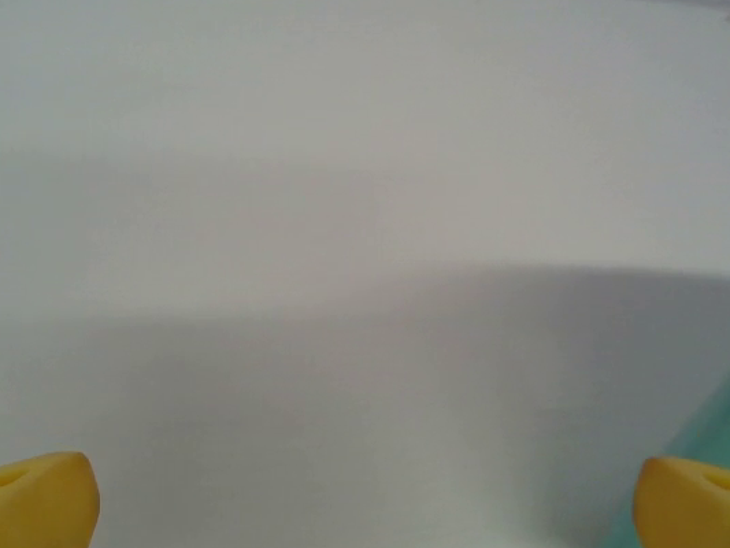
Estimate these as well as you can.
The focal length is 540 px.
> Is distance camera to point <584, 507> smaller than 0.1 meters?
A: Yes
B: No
B
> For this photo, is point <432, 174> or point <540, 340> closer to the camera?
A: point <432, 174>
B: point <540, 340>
B
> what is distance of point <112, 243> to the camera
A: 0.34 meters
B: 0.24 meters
B
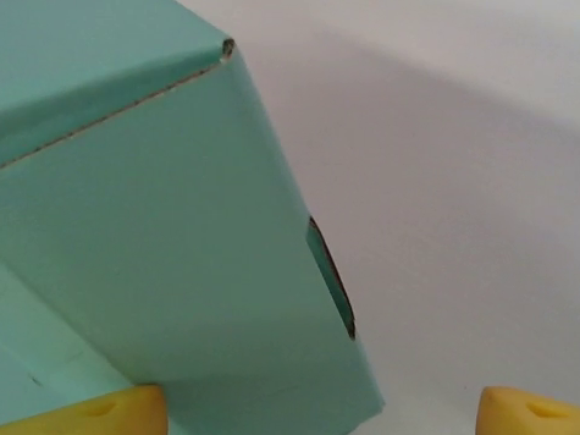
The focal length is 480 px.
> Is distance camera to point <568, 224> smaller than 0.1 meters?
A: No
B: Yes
A
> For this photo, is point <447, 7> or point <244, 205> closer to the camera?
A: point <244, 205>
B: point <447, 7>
A
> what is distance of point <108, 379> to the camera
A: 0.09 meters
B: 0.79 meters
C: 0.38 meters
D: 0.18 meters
A
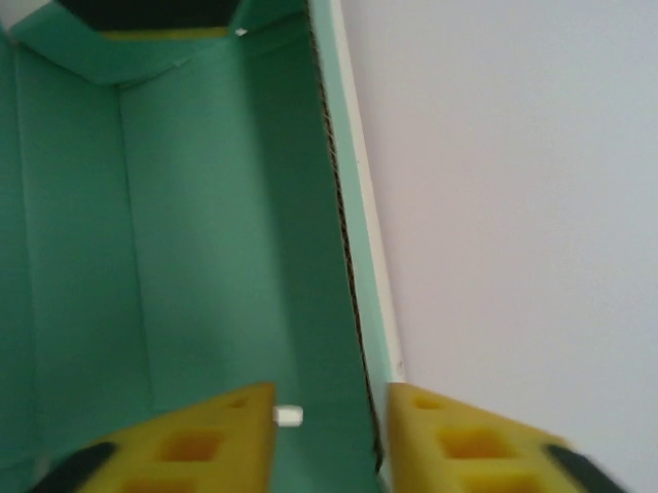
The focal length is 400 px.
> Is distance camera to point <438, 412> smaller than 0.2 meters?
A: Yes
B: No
A
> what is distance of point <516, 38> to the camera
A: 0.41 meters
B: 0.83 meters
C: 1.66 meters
A
